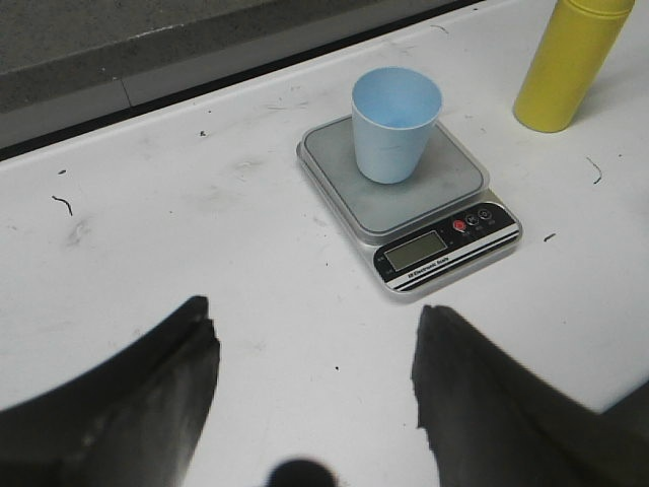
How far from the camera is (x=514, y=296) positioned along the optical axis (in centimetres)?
43.7

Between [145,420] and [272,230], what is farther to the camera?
[272,230]

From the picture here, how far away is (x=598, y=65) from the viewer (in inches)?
19.25

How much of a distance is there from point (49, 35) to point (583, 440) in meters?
0.566

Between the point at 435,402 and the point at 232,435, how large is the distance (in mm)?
302

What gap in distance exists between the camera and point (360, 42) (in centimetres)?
65.8

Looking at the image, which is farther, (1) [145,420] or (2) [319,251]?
(2) [319,251]

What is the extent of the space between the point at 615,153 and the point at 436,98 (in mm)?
254

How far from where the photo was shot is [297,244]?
467mm

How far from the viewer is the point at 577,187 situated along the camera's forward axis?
511 mm

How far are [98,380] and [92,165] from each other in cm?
49.6

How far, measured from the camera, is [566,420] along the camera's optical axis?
0.236 ft

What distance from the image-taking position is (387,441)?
1.204 feet

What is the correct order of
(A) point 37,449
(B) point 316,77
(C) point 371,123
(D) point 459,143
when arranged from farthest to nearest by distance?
1. (B) point 316,77
2. (D) point 459,143
3. (C) point 371,123
4. (A) point 37,449

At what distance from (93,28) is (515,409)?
0.544 metres

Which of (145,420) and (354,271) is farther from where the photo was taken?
(354,271)

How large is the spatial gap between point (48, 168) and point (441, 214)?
15.77 inches

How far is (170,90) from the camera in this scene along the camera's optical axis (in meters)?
0.575

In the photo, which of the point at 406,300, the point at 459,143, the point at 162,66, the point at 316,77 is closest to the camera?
the point at 406,300

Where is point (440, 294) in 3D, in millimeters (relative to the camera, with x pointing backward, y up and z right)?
(-437, -65, 101)

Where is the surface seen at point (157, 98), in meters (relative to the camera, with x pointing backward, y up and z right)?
(-0.576, 0.140, -0.193)

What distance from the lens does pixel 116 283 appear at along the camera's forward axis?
441 mm

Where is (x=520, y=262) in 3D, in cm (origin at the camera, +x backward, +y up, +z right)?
(-45.8, -3.8, 17.9)
